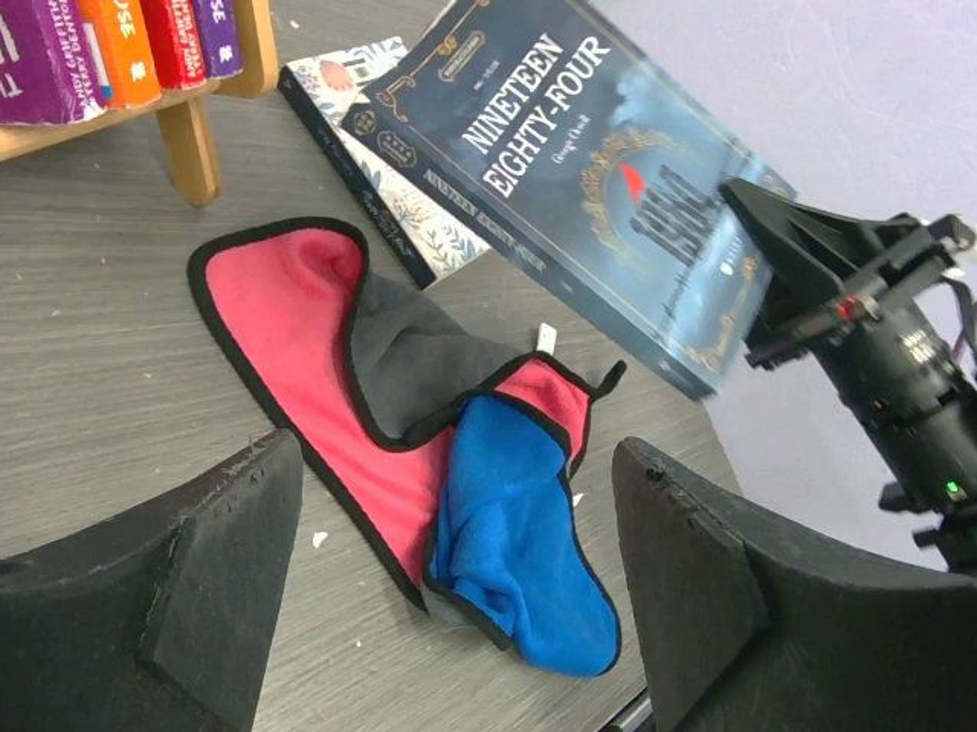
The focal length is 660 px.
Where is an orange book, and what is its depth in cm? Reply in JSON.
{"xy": [125, 67], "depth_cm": 26.9}
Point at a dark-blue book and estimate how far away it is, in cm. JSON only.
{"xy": [525, 115], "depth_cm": 31.4}
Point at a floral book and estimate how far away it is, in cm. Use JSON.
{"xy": [431, 240], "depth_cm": 51.4}
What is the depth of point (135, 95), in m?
0.276
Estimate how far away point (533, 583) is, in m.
0.448
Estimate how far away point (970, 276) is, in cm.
57.3
